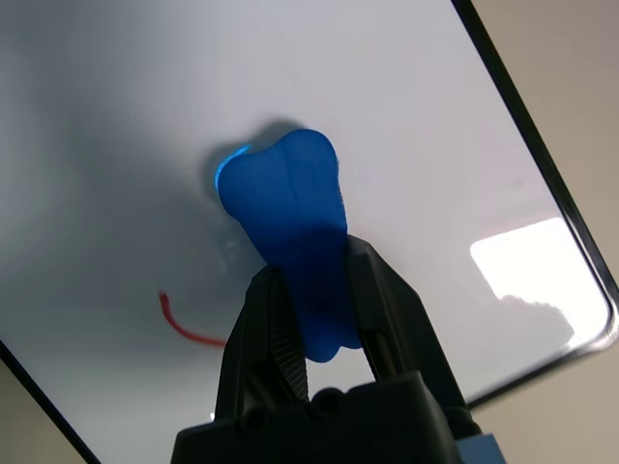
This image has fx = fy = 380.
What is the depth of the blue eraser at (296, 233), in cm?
13.7
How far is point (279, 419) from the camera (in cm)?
6.7
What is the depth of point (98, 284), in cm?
16.5
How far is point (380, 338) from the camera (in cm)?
8.4
